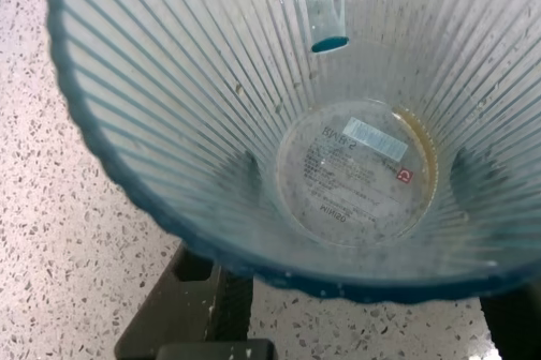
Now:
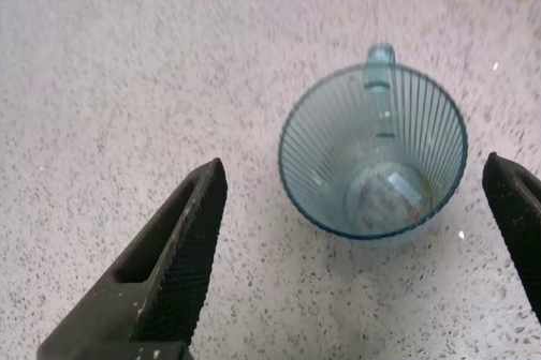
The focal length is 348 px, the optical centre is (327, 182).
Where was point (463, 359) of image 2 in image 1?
out of view
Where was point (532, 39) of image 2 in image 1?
out of view
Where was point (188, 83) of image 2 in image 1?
out of view
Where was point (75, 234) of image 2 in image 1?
out of view
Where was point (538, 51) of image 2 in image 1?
out of view
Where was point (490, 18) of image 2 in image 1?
out of view
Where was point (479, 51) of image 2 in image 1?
out of view
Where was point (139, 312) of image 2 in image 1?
on the gripper
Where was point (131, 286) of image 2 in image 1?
on the gripper
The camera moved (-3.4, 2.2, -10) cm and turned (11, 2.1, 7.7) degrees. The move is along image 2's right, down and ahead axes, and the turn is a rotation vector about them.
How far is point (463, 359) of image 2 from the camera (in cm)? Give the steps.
In image 1: out of view, so can't triangulate
Estimated depth ≈ 21.4 cm
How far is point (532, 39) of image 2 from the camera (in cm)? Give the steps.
In image 1: out of view, so can't triangulate
Estimated depth ≈ 26.6 cm
